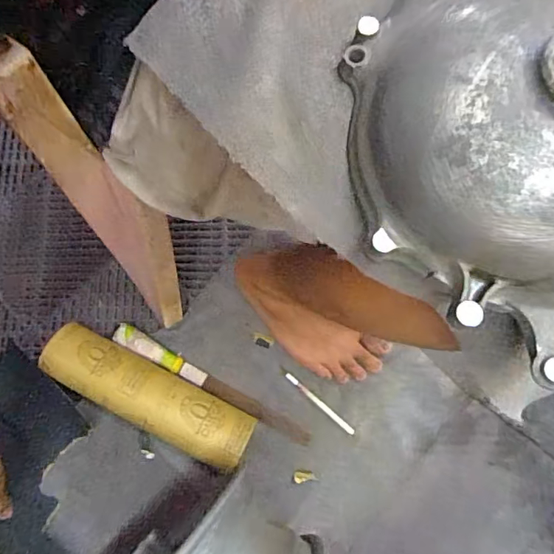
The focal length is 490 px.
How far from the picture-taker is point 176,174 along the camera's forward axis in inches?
14.73

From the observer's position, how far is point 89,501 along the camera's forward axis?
62.4cm

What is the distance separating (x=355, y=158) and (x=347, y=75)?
54mm

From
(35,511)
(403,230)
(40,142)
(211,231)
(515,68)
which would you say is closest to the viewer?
(515,68)

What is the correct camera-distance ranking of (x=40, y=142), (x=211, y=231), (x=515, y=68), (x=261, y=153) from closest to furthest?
(x=515, y=68) < (x=261, y=153) < (x=40, y=142) < (x=211, y=231)

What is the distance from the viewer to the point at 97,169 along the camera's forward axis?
41.7 centimetres

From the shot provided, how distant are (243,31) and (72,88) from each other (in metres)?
0.138

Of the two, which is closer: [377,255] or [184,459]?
[377,255]

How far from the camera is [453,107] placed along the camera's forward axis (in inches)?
8.66

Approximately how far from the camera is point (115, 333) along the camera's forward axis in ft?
2.187

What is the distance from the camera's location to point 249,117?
0.284 meters

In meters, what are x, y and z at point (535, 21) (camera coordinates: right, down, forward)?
(0.113, -0.112, 0.223)

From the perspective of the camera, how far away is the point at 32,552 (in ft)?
1.933

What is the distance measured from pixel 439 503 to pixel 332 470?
0.469 feet

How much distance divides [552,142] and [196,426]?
50.7 cm

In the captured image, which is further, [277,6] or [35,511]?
[35,511]

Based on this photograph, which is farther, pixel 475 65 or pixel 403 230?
pixel 403 230

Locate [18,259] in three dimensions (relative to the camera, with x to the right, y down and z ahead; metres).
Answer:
(-0.394, -0.027, 0.721)

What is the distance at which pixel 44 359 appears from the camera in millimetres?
615

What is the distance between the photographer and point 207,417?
0.608m

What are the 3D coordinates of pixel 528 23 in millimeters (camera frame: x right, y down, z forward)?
(110, -112, 223)

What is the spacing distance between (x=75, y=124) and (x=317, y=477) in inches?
20.45

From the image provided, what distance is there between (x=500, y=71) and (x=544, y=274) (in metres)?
0.092
